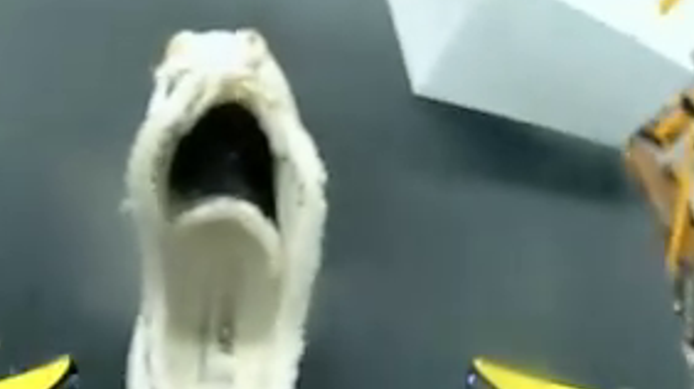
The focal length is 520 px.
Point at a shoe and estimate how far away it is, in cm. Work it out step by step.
Location: (217, 247)
Endpoints: (136, 249), (321, 249)
Apparent span = 321 - 136 = 185 px
Real span ≈ 8.1 cm
Depth = focal length × real span / apparent span = 520 × 8.1 / 185 = 22.8 cm
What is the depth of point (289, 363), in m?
0.230
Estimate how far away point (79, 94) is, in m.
0.341
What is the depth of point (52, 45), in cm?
35.7
